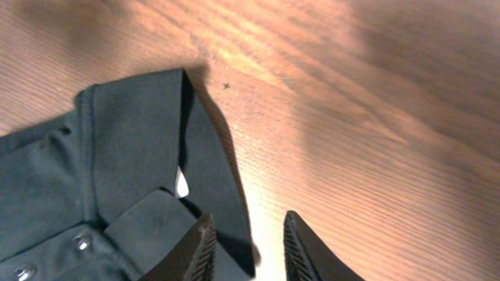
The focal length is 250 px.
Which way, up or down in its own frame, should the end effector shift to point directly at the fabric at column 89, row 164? Move down.
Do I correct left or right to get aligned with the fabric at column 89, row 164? From what I can see, left.
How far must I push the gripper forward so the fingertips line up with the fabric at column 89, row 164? Still 11cm.
